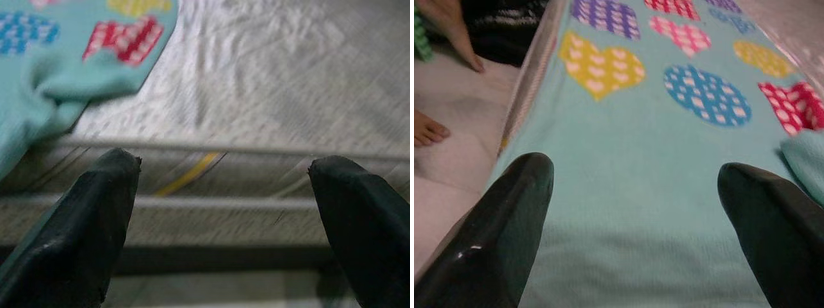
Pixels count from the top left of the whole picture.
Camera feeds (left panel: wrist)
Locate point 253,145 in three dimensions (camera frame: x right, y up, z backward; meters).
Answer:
(0.060, 0.007, -0.324)

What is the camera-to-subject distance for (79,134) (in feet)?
0.928

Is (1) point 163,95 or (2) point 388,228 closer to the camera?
(2) point 388,228

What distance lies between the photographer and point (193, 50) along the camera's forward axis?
1.541 feet

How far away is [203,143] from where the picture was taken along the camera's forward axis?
311mm

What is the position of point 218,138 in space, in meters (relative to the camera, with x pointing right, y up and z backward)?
(0.018, 0.016, -0.322)

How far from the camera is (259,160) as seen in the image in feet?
1.020

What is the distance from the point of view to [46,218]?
2.35 inches

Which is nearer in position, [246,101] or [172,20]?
[246,101]

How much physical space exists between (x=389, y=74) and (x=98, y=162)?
2.134ft

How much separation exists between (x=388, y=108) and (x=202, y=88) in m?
0.326

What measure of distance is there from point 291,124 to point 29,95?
32.1 cm

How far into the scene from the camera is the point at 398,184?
1.148ft

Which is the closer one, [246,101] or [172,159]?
[172,159]

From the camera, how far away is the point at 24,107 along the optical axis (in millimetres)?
259

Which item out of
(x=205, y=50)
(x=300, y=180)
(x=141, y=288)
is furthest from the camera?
(x=141, y=288)

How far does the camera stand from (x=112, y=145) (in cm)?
28.3

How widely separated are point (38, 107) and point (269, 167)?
0.855 feet

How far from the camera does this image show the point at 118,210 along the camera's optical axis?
78 mm

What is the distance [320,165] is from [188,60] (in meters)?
0.388

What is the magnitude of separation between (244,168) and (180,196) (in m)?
0.081

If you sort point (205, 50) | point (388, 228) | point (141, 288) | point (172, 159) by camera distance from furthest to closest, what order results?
point (141, 288) > point (205, 50) > point (172, 159) > point (388, 228)

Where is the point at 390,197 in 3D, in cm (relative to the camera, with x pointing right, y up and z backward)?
(4.8, -1.2, -6.7)
